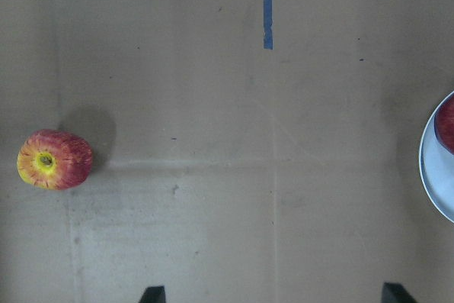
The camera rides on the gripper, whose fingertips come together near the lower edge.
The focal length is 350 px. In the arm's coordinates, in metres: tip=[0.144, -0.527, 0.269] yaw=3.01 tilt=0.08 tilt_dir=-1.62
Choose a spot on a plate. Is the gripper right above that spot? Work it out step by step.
Plate: at (444, 171)
Where the gripper would land: (259, 208)
Offset right in the picture ~ 0.218 m
Offset up in the picture ~ 0.040 m
Picture right, in the arm's axes = (cos(yaw), sin(yaw)) = (cos(3.01), sin(3.01)) = (-0.991, 0.131)
Picture up, in the arm's axes = (-sin(yaw), cos(yaw)) = (-0.131, -0.991)
Move = offset right * picture right + offset up * picture up = 0.218 * (-0.991, 0.131) + 0.040 * (-0.131, -0.991) = (-0.221, -0.011) m
Target = tip + move = (0.144, -0.527) + (-0.221, -0.011) = (-0.077, -0.538) m
Distance to move = sqrt((-0.221)**2 + (-0.011)**2) = 0.221 m
Lined up (within 0.02 m)? 0.221 >= 0.02, so no
